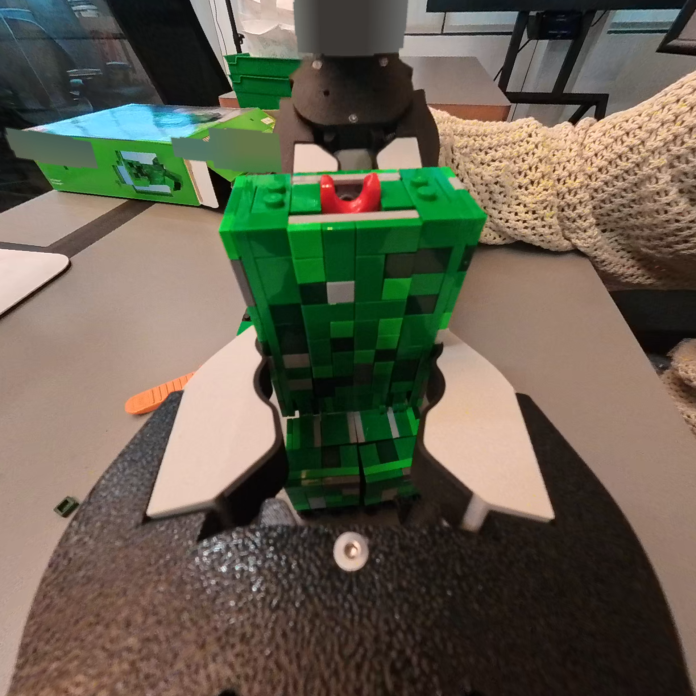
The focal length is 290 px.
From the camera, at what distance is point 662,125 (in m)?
0.229

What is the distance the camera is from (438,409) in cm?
8.3

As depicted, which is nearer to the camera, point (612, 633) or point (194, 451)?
point (612, 633)

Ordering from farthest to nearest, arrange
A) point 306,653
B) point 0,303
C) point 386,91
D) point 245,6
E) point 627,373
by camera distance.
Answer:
point 245,6, point 0,303, point 627,373, point 386,91, point 306,653

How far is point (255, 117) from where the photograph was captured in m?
0.469

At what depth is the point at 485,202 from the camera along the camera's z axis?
0.975 ft

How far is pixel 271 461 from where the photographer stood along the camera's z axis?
69 millimetres

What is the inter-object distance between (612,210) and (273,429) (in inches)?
14.47

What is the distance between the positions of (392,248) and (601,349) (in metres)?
0.246

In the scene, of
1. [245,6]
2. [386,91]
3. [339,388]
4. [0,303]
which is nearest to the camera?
[339,388]

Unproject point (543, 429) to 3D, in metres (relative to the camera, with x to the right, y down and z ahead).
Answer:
(0.051, 0.021, 0.077)

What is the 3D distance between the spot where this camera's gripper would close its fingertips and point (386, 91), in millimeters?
148

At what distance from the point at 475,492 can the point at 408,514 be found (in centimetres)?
10.8

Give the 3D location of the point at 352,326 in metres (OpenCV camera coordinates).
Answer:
(0.002, -0.007, 0.096)

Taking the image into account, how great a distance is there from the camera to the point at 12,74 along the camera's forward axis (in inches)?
88.83

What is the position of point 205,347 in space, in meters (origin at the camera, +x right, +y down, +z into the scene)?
(-0.116, 0.000, 0.238)

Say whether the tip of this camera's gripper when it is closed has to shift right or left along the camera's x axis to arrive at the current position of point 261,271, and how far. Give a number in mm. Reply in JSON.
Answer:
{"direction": "left", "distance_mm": 24}

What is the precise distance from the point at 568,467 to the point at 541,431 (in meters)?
0.011

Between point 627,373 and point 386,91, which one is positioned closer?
point 386,91

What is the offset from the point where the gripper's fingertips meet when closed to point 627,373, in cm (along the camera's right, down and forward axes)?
(20.6, 2.8, 7.2)

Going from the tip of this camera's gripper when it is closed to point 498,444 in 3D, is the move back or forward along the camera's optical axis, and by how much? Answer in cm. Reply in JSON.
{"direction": "back", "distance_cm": 7.1}

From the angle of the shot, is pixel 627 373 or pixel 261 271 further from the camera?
pixel 627 373

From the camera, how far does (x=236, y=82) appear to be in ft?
1.914

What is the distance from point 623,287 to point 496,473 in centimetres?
43.2

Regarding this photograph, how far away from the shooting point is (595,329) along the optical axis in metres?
0.246

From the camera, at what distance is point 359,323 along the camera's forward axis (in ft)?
0.312

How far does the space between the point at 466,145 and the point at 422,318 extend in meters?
0.268
